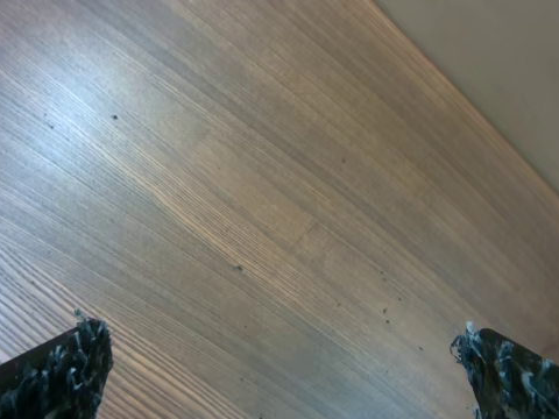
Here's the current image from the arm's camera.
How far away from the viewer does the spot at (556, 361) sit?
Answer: That's 0.545m.
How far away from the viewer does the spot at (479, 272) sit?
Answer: That's 0.519m.
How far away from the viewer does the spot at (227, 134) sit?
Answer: That's 0.442m.
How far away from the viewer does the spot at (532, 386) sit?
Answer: That's 0.069m.
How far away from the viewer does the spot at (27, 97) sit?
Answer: That's 0.394m.
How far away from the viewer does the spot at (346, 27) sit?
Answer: That's 0.489m.
